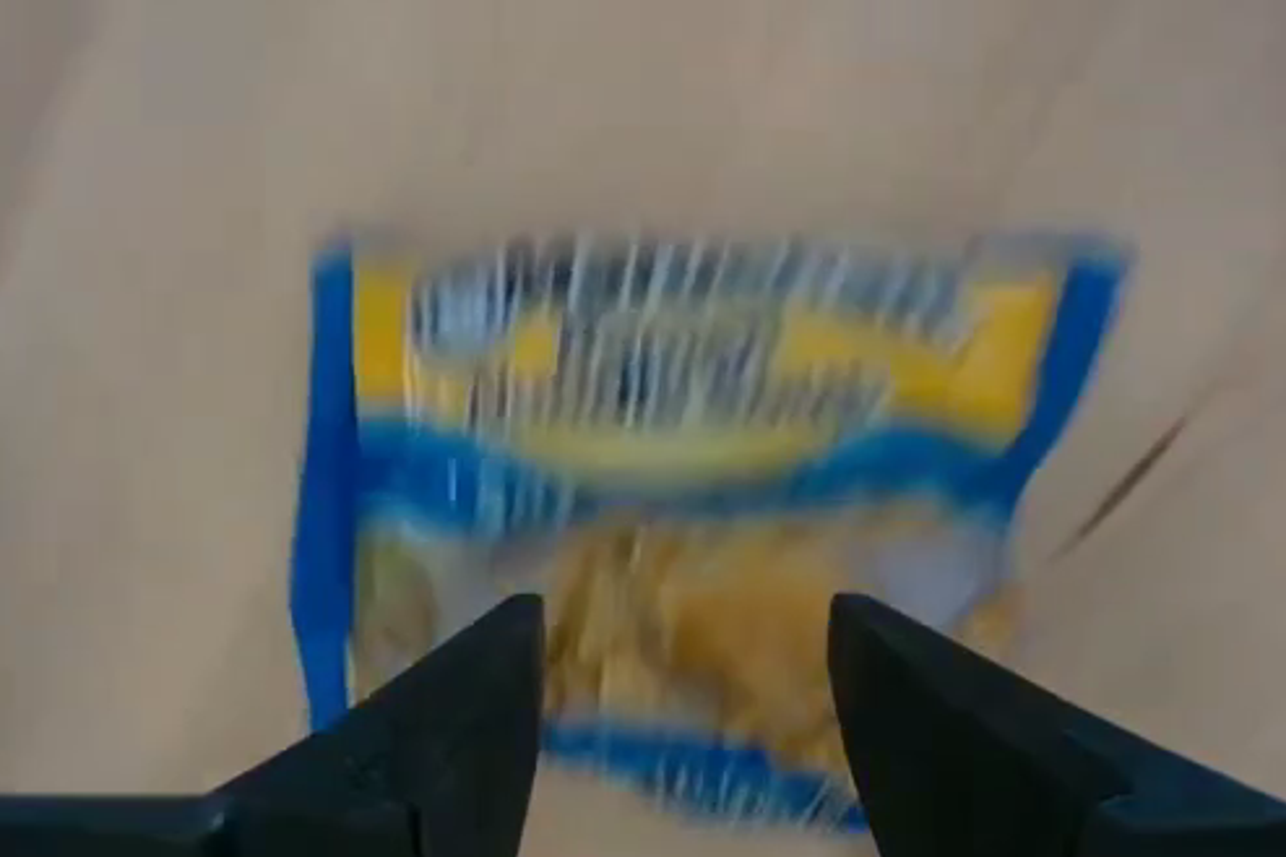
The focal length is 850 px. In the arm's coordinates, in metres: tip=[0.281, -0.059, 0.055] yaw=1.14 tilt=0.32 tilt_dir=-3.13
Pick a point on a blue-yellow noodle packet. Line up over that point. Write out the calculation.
Blue-yellow noodle packet: at (683, 433)
Where the gripper would land: (699, 555)
Gap right in the picture: about -0.003 m
Gap up in the picture: about 0.024 m
Picture right, in the arm's axes = (cos(yaw), sin(yaw)) = (cos(1.14), sin(1.14)) = (0.418, 0.909)
Picture up, in the arm's axes = (-sin(yaw), cos(yaw)) = (-0.909, 0.418)
Move = gap right * picture right + gap up * picture up = -0.003 * (0.418, 0.909) + 0.024 * (-0.909, 0.418) = (-0.023, 0.007) m
Target = tip + move = (0.281, -0.059) + (-0.023, 0.007) = (0.258, -0.052) m
Length of the move = sqrt((-0.023)^2 + 0.007^2) = 0.024 m
Already lined up (within 0.02 m)? 0.024 >= 0.02, so no
